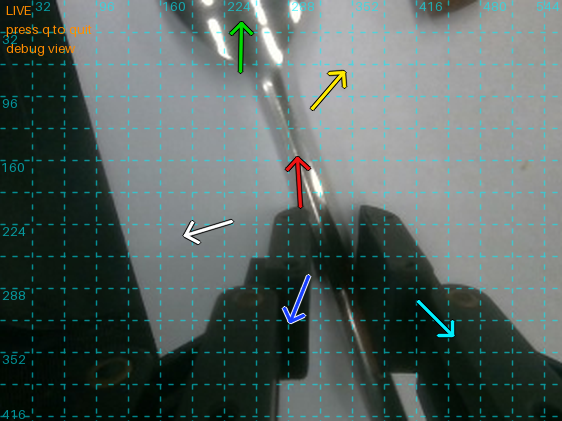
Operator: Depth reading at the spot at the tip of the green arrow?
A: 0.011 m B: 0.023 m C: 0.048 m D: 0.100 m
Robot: D
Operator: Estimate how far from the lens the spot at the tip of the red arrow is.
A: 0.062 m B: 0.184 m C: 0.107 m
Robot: C
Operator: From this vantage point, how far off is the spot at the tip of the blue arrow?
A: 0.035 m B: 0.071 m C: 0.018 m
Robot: B
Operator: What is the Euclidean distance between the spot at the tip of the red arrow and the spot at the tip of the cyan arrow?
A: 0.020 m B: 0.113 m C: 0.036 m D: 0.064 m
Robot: D
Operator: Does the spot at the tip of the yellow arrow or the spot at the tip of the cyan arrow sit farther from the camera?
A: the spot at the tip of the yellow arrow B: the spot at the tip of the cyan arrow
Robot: A
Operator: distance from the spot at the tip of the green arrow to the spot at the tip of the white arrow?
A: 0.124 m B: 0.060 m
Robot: B
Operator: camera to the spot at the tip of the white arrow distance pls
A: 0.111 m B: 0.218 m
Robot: A
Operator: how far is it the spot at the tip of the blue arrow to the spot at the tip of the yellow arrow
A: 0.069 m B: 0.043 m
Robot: A
